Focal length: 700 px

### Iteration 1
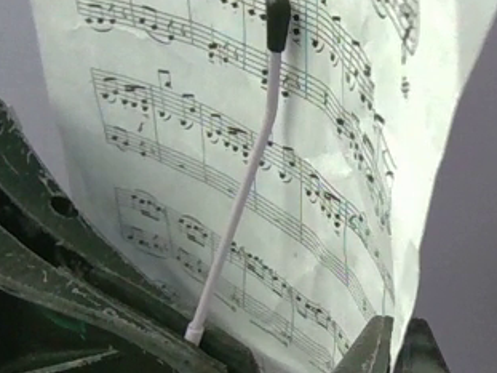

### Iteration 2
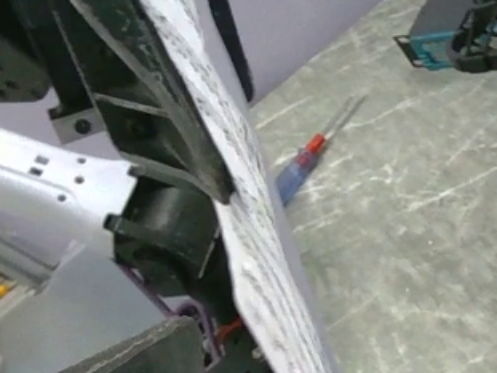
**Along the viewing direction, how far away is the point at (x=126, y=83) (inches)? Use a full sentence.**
In this image, the depth of the point at (x=126, y=83) is roughly 10.7 inches.

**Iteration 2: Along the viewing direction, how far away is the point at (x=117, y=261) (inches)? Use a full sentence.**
The distance between the lens and the point at (x=117, y=261) is 22.6 inches.

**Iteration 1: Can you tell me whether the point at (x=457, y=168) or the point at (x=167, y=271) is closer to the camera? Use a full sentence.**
Of the point at (x=457, y=168) and the point at (x=167, y=271), the one in front from the camera's view is the point at (x=457, y=168).

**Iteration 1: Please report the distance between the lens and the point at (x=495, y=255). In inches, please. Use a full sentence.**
The camera is separated from the point at (x=495, y=255) by 5.6 inches.

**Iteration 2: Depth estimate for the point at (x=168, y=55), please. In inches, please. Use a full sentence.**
Looking through the camera, the point at (x=168, y=55) is about 9.3 inches away.

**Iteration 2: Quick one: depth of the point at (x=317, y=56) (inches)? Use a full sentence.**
The z-distance from the camera to the point at (x=317, y=56) is 32.7 inches.

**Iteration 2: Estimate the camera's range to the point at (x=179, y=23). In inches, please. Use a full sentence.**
The camera sees the point at (x=179, y=23) at a depth of 9.0 inches.

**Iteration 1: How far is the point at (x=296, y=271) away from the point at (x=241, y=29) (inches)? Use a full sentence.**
The straight-line distance between the point at (x=296, y=271) and the point at (x=241, y=29) is 2.8 inches.

